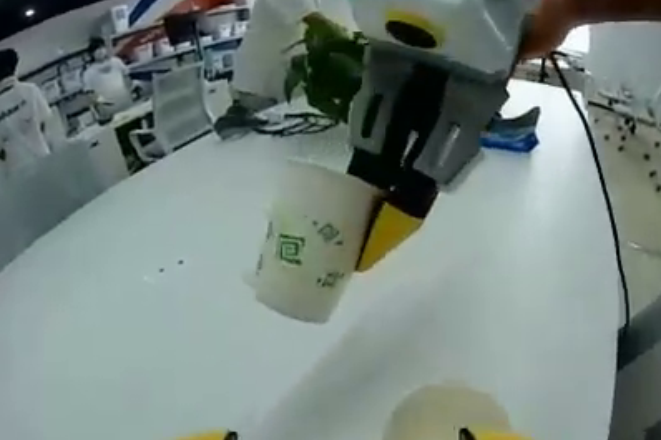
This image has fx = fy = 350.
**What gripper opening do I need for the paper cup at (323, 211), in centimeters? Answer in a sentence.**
The physical width of the paper cup at (323, 211) comes out to 5.3 cm.

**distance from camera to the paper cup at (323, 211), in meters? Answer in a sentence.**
The paper cup at (323, 211) has a depth from the camera of 0.188 m.

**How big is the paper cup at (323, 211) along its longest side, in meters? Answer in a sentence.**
In the real world, the longest dimension of the paper cup at (323, 211) is about 0.085 m.

